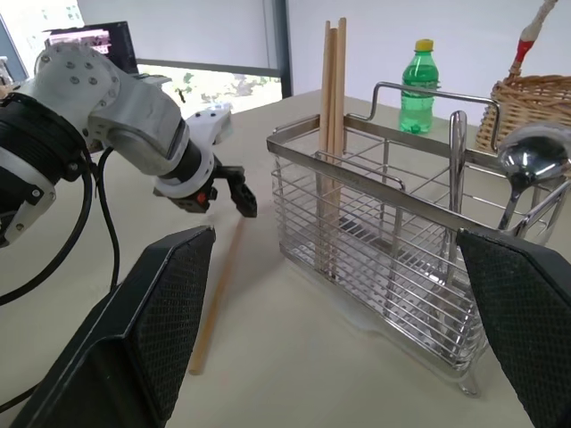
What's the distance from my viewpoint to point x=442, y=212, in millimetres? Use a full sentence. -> Point x=442, y=212 is at a depth of 193 mm.
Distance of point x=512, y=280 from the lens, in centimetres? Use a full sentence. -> The z-distance from the camera to point x=512, y=280 is 7.6 cm.
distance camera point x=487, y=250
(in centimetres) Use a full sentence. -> Point x=487, y=250 sits 8.5 cm from the camera.
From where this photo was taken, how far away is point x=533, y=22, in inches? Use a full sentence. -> The camera is separated from point x=533, y=22 by 21.8 in.
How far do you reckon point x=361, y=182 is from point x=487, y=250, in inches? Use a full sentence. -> The distance of point x=361, y=182 from point x=487, y=250 is about 5.9 in.
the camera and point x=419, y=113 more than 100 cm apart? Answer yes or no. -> No
